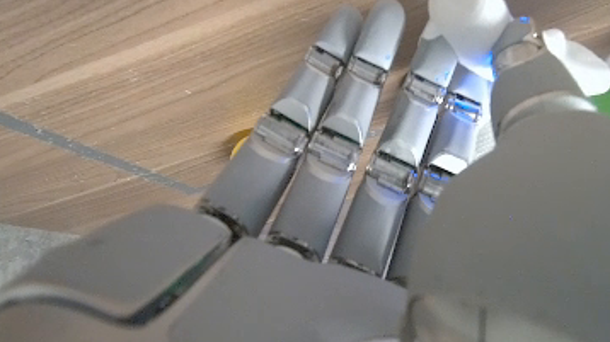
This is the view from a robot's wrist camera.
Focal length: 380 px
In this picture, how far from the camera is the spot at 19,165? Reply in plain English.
Looking through the camera, the spot at 19,165 is about 44.1 cm away.

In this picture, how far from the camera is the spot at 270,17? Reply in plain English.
Looking through the camera, the spot at 270,17 is about 28.9 cm away.

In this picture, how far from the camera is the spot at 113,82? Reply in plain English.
Looking through the camera, the spot at 113,82 is about 33.8 cm away.

